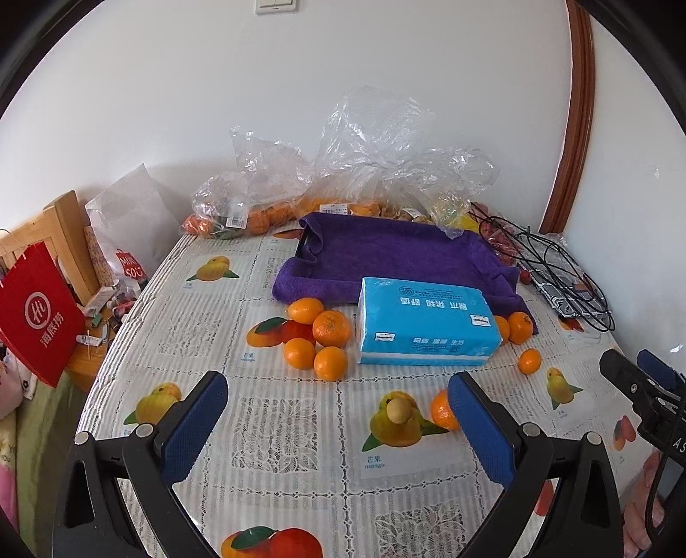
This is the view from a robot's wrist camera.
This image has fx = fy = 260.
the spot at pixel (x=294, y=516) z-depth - 15.6 cm.
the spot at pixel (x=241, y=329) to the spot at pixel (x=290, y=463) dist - 17.1 cm.
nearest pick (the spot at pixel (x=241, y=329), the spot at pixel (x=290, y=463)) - The spot at pixel (x=290, y=463).
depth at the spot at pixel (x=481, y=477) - 17.8 cm.
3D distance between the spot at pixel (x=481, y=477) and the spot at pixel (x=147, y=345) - 40.0 cm.
